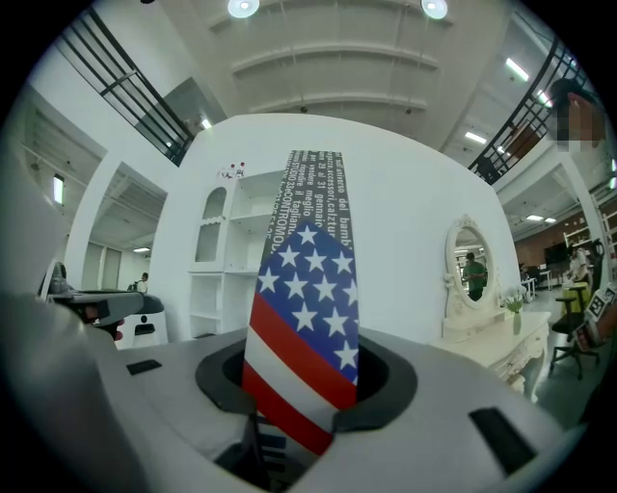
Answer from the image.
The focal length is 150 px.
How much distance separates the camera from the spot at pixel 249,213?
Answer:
105.8 cm
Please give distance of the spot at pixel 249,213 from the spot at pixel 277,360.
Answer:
113.5 cm
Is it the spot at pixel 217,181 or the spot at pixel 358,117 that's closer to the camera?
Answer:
the spot at pixel 217,181
